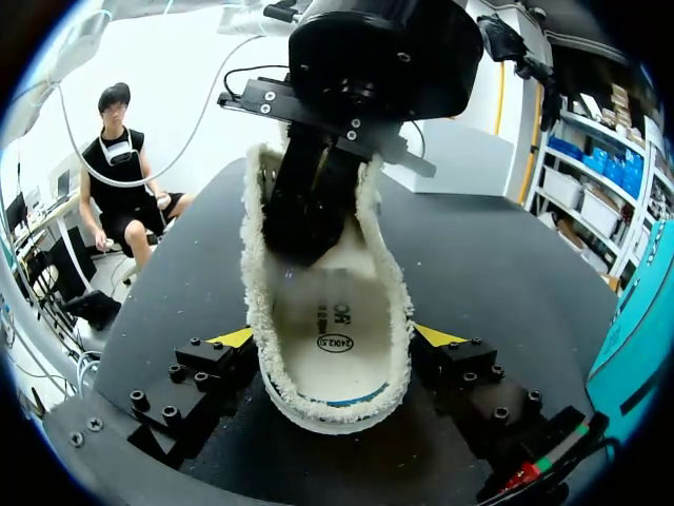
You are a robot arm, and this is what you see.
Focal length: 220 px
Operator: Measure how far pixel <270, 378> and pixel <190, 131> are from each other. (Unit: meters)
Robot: ~1.682 m
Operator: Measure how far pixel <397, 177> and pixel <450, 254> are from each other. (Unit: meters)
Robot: ~0.243 m
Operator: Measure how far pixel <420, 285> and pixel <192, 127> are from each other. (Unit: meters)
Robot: ~1.663 m
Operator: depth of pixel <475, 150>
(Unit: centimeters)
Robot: ~34.2 cm
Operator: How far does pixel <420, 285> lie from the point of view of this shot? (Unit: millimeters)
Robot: ~176 mm
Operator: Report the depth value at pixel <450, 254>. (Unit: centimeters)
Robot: ~21.6 cm
